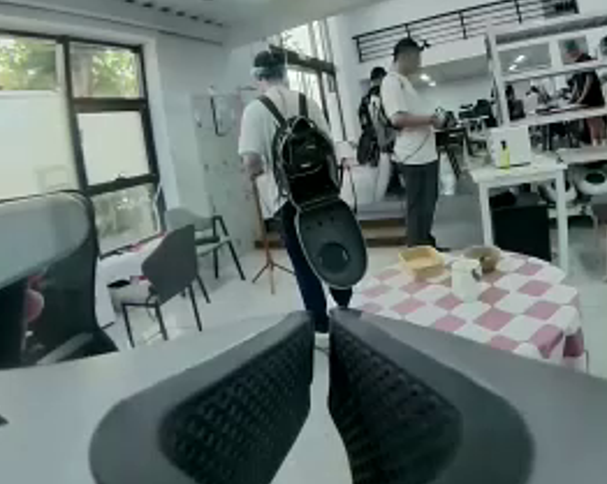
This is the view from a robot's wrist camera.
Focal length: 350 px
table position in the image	499,311
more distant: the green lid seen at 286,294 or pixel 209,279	not visible
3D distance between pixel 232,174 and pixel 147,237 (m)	1.16
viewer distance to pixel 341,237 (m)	1.75
